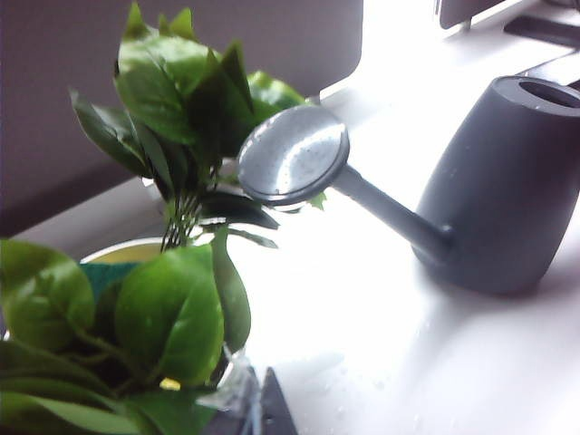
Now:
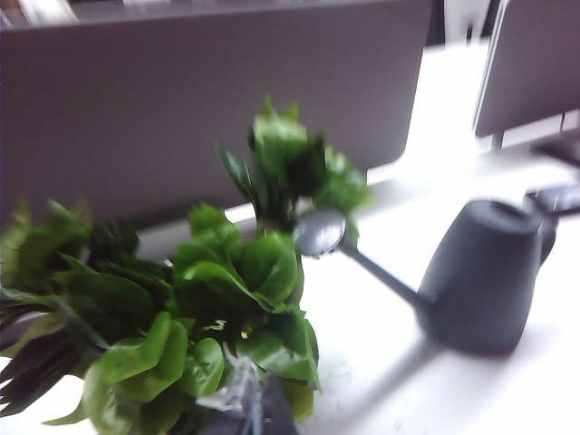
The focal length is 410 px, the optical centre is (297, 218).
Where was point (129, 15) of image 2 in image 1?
out of view
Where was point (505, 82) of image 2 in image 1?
out of view
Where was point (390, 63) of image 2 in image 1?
out of view
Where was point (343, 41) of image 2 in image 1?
out of view
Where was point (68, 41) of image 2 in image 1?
out of view
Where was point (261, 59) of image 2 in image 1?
out of view
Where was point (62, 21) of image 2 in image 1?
out of view
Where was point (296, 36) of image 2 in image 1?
out of view
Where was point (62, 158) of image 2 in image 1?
out of view
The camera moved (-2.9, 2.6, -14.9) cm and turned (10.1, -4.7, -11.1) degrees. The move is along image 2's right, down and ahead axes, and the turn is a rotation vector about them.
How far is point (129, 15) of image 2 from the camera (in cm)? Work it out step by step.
Same point in image 1: out of view, so can't triangulate
Depth ≈ 49.6 cm
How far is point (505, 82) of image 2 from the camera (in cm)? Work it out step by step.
Same point in image 1: out of view, so can't triangulate
Depth ≈ 87.9 cm
